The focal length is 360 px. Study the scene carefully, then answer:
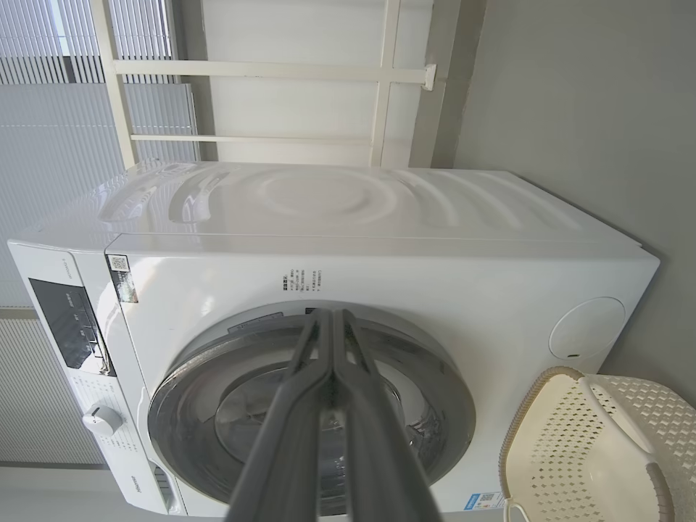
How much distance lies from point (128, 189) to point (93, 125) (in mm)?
771

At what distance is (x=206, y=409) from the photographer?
0.471 m

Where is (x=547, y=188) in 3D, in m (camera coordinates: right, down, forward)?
(0.372, -0.135, 0.683)

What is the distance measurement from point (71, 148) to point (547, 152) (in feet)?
4.445

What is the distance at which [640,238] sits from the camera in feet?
1.631

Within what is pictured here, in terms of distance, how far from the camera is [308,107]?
1082 mm

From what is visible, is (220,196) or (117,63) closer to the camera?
(220,196)

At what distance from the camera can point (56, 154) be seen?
1.084 m

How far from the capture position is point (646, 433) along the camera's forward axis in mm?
356

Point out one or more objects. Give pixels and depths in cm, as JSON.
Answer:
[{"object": "railing", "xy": [264, 68], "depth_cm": 98.1}, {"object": "control panel", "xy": [71, 325], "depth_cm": 42.2}, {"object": "knob", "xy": [101, 420], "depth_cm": 48.9}]

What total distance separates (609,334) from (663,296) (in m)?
0.078

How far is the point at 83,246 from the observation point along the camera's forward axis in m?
0.375

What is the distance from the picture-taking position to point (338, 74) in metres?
1.003

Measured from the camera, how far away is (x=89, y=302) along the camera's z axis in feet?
1.319

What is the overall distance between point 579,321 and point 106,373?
0.635 m

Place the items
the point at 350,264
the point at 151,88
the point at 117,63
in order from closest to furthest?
the point at 350,264 < the point at 117,63 < the point at 151,88

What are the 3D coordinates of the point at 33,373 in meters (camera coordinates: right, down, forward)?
(-1.515, 0.544, 1.558)

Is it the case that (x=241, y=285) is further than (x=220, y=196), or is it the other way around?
(x=220, y=196)
